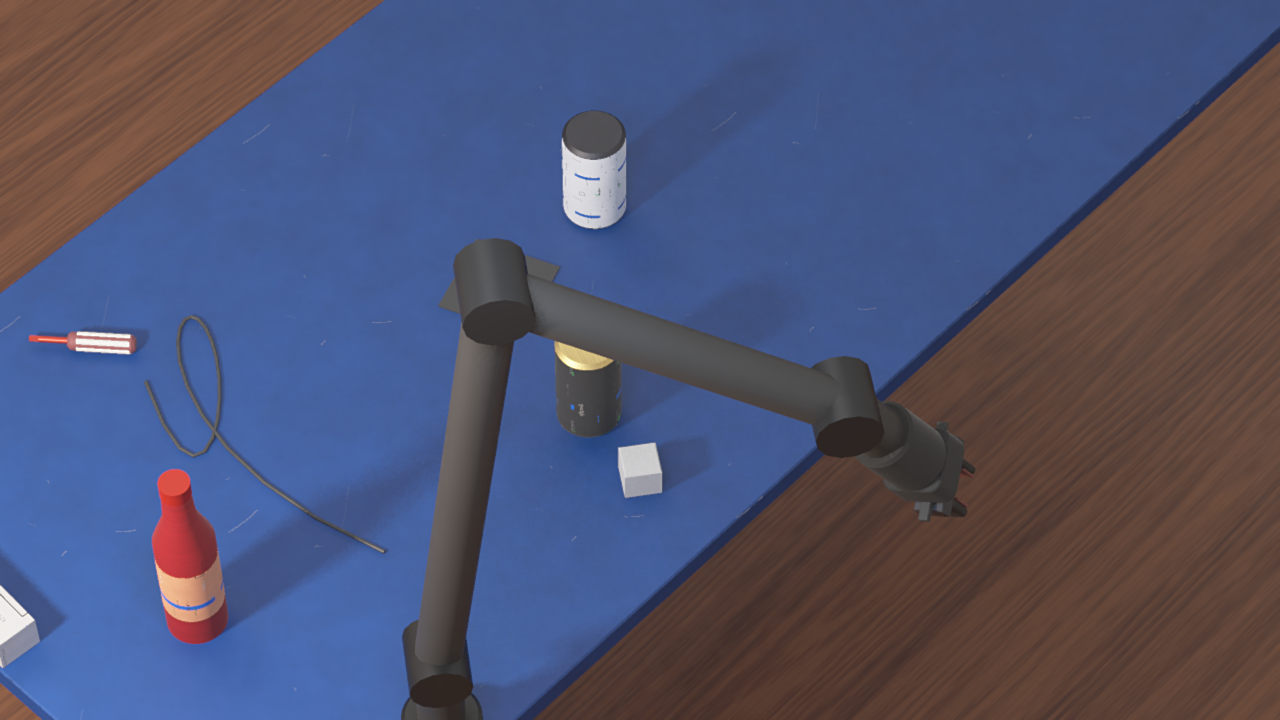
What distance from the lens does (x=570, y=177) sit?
3795 mm

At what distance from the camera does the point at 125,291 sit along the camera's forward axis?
3800mm

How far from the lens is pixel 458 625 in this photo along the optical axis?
3.30 metres

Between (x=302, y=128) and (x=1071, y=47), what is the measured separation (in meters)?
0.84

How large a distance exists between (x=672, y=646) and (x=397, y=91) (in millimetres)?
796

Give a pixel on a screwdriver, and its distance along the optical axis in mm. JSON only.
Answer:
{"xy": [93, 342], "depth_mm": 3737}

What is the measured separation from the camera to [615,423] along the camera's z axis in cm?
368.9

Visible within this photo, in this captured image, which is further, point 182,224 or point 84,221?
point 84,221

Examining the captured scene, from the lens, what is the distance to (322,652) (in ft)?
11.60

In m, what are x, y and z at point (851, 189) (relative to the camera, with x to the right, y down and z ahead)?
(0.225, -0.181, 3.884)

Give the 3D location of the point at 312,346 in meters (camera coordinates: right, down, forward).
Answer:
(-0.337, -0.014, 3.757)

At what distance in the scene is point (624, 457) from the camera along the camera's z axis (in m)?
3.63

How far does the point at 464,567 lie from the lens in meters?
3.22

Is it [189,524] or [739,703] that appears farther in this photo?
[739,703]

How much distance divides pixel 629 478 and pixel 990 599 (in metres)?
0.90

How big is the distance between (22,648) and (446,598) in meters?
0.51

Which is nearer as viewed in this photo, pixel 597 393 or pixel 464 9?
pixel 597 393

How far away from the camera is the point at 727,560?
14.490 feet

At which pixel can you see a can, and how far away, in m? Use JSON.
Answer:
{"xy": [586, 391], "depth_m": 3.622}
